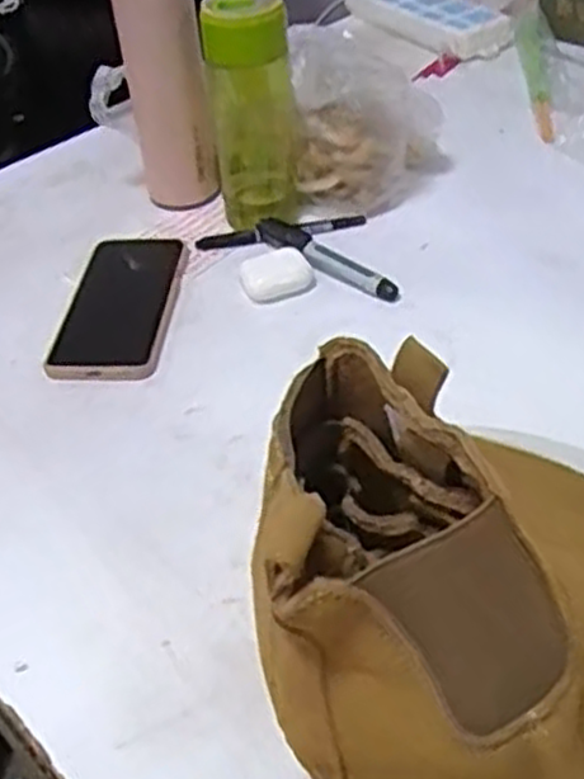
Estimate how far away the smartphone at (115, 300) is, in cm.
69.6
